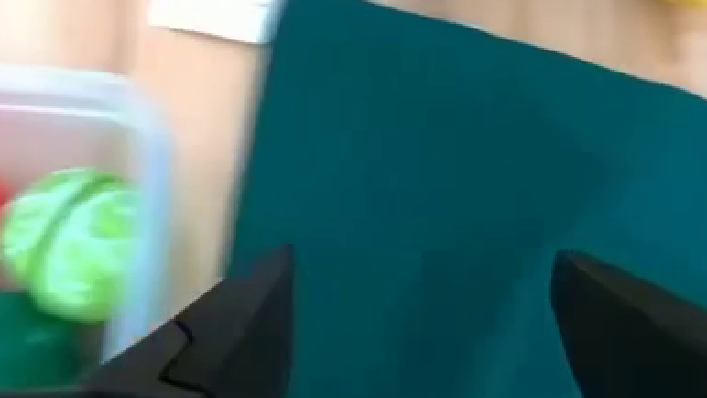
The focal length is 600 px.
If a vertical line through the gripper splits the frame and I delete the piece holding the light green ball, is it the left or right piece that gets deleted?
left
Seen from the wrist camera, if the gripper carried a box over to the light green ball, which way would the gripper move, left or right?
left
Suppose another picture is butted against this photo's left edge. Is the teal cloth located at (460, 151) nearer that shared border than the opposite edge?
no
